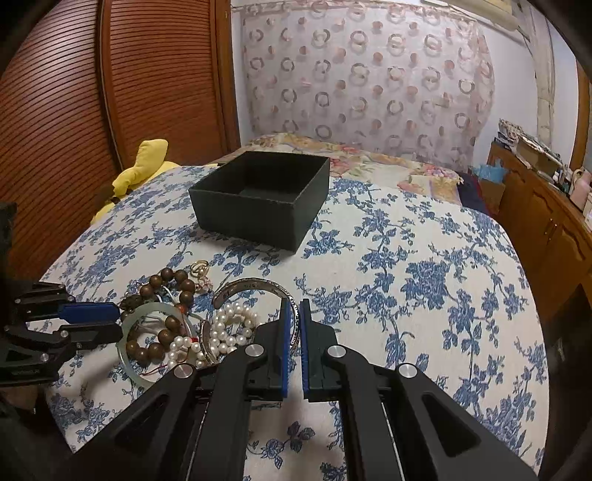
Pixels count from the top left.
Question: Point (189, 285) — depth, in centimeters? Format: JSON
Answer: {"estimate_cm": 18.6}

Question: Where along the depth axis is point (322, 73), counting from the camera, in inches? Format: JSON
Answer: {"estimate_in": 61.1}

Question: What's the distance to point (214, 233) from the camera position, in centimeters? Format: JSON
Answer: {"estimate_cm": 25.9}

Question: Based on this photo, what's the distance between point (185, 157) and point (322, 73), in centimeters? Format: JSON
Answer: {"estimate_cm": 142.9}

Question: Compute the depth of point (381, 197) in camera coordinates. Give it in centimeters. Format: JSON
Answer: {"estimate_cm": 30.9}

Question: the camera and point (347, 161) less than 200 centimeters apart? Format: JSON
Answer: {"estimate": true}

